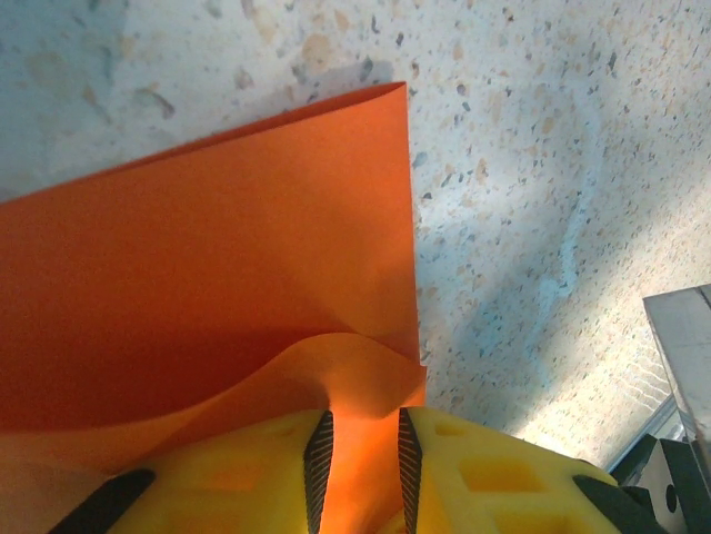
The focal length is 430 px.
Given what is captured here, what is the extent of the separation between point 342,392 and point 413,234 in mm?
35

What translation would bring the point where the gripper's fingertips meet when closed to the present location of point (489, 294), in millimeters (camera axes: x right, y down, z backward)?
(34, -27, -22)

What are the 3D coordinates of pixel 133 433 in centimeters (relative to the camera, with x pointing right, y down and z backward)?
(-3.3, 2.5, -6.3)

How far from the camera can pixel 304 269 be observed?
0.071 meters

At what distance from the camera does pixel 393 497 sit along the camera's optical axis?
0.399 ft

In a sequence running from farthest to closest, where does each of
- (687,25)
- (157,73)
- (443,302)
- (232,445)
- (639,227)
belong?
(639,227), (687,25), (443,302), (232,445), (157,73)

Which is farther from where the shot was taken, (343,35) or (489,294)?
(489,294)

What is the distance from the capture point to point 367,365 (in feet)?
0.297

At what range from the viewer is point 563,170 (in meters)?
0.115

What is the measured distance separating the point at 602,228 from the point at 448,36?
104 mm

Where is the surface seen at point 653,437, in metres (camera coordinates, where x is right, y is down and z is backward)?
(0.275, 0.158, -0.394)

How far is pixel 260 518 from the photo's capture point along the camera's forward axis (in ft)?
0.174

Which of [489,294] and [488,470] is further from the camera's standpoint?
[489,294]

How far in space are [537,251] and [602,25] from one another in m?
0.057

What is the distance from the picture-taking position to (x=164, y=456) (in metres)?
0.067

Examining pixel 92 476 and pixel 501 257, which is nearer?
pixel 92 476

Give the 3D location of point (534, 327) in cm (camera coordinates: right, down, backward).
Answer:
(5.9, 2.0, -14.3)

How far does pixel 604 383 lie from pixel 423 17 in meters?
0.227

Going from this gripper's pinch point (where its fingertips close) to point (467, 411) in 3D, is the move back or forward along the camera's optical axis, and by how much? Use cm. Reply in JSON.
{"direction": "forward", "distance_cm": 4.2}

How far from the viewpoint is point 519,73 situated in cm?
8.8

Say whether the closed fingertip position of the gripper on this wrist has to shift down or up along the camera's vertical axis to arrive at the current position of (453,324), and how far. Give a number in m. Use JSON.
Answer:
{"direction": "up", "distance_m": 0.020}

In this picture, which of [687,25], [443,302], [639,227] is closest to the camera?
[443,302]

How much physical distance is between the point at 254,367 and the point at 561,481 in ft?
0.162

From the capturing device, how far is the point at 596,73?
106 millimetres

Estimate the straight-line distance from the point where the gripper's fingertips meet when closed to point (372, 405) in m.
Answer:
0.006

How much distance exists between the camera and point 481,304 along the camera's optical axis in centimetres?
11.5

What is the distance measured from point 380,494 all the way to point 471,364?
44 mm
